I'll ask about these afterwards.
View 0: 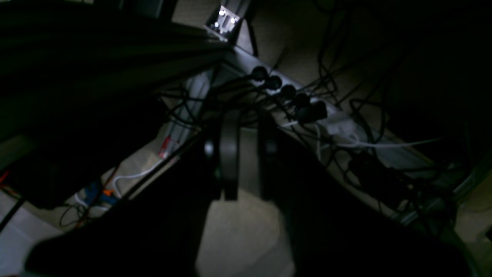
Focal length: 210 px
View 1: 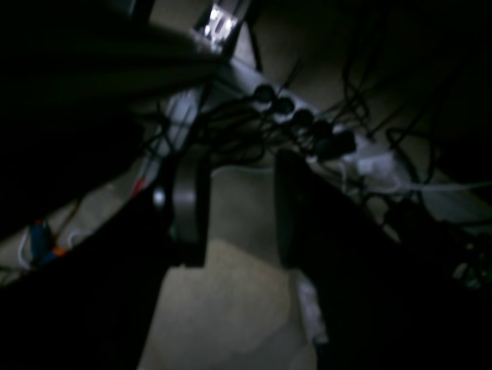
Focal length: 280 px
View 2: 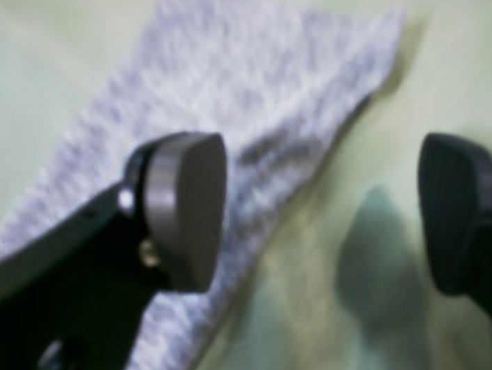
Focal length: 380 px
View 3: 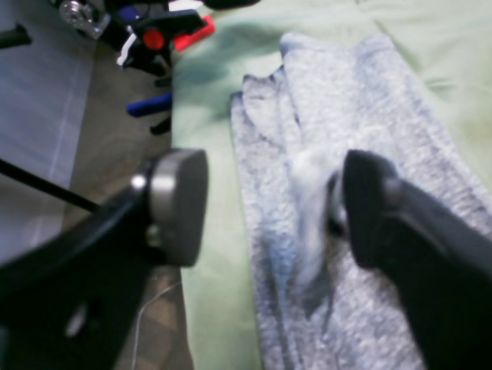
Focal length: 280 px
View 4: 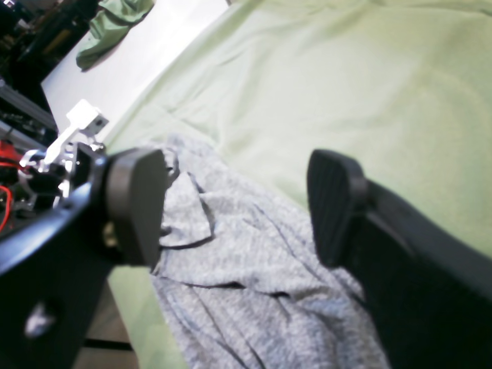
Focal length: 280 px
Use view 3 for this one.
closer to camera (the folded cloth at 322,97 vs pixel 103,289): Pixel 103,289.
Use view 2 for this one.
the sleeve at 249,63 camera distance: 155 millimeters.
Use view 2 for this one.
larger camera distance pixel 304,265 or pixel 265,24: Pixel 265,24.
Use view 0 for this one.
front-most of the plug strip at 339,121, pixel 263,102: The plug strip at 339,121.
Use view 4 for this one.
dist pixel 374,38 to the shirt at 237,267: 291 millimeters.
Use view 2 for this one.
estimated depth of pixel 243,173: 144 millimeters.
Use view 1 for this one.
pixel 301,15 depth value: 508 millimeters.
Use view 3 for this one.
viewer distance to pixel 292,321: 152 millimeters.
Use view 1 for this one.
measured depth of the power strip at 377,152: 503 millimeters.
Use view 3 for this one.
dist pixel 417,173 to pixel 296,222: 81 millimeters.
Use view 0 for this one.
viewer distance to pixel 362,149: 560 millimeters.
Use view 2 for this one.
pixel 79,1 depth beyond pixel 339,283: 61 millimeters.
